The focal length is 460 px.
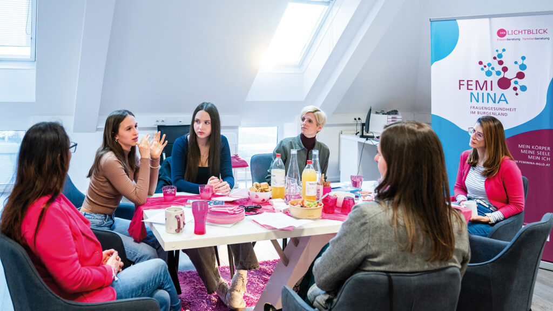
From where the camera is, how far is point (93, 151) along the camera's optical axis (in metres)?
4.86

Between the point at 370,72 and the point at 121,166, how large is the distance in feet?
11.8

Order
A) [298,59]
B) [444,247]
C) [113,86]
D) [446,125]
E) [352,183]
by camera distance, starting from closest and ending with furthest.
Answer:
[444,247]
[352,183]
[446,125]
[113,86]
[298,59]

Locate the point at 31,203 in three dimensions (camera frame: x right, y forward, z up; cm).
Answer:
(-84, 156, -16)

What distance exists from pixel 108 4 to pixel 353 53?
7.95 feet

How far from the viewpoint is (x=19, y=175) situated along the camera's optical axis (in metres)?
1.61

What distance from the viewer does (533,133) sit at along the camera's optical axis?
10.8 ft

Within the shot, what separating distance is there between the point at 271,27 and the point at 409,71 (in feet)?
6.60

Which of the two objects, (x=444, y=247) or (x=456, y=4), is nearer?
(x=444, y=247)

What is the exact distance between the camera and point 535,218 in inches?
132

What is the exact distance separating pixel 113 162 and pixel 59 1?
1849 millimetres

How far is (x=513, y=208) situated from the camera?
269 cm

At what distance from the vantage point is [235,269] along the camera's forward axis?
111 inches

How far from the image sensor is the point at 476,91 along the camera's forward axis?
3562 millimetres

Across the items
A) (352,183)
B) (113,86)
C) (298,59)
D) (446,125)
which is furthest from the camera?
(298,59)

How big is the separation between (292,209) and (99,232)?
0.93m

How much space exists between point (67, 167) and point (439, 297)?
1.35 m

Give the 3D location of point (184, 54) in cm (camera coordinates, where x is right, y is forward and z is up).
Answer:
(-88, 437, 97)

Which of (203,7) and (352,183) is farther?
(203,7)

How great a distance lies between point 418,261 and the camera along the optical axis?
4.54ft

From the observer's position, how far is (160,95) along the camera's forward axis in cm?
479

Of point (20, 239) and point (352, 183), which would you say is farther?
point (352, 183)

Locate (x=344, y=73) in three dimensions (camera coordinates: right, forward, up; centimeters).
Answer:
(74, 494, 89)
